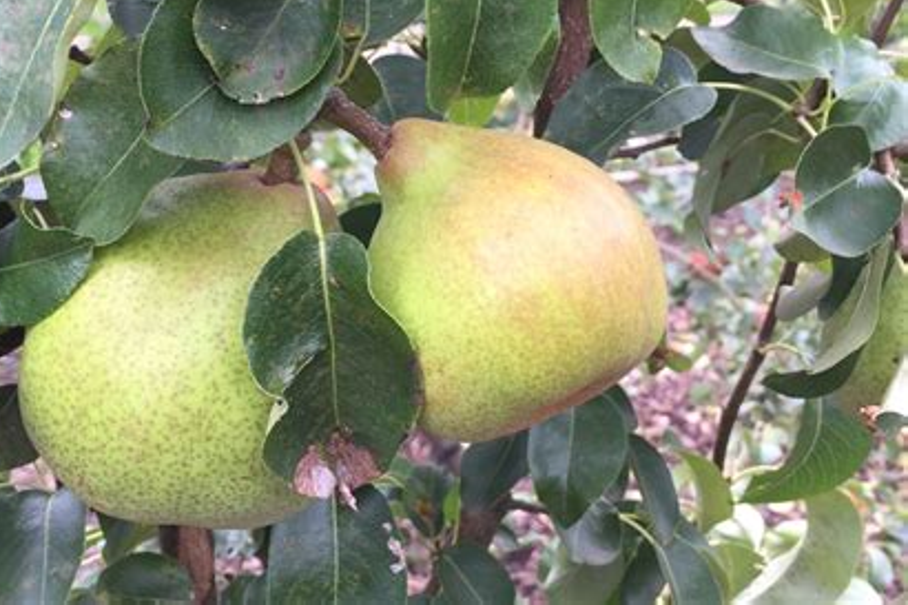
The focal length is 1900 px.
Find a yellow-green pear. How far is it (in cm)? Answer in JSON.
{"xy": [167, 362], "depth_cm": 45.7}
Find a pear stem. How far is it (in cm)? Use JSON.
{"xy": [357, 122], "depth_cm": 50.0}
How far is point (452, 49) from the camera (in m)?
0.44
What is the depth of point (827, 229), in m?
0.55
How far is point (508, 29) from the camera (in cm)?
44.6
